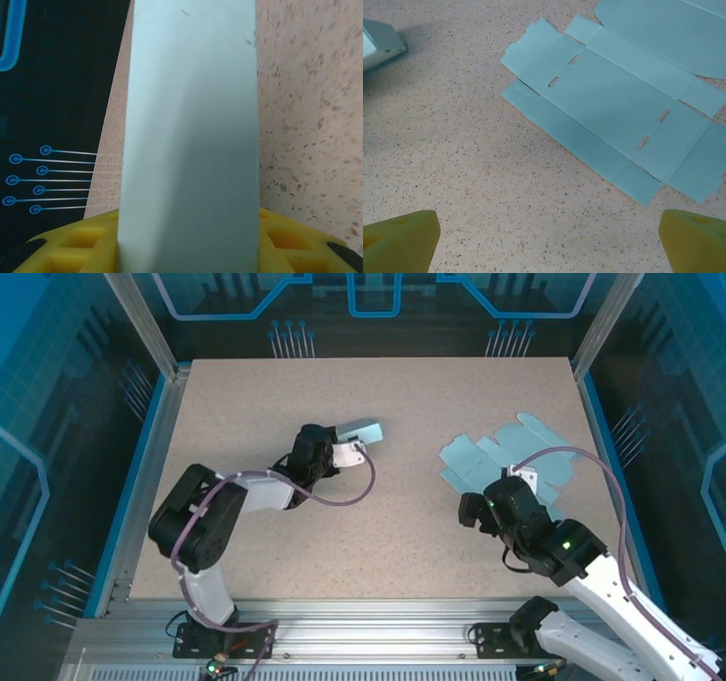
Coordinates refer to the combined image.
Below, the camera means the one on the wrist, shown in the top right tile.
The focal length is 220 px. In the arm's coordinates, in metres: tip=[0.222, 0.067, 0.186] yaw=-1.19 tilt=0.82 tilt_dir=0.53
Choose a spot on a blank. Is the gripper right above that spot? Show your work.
Blank: pixel (613, 108)
Going straight down, the gripper lands at: (571, 220)
Gap right in the image ≈ 0.059 m
Gap up in the image ≈ 0.138 m
Image right, in the arm's axes = (cos(yaw), sin(yaw)) = (cos(-1.19), sin(-1.19)) = (0.372, -0.928)
Image up, in the arm's axes = (-sin(yaw), cos(yaw)) = (0.928, 0.372)
Move = gap right × image right + gap up × image up = 0.059 × (0.372, -0.928) + 0.138 × (0.928, 0.372) = (0.150, -0.003) m
New position = tip + move = (0.222, 0.067) + (0.150, -0.003) = (0.372, 0.064) m
Length of the move = √(0.150² + (-0.003)²) = 0.150 m
Lined up (within 0.02 m)? 0.150 ≥ 0.02, so no
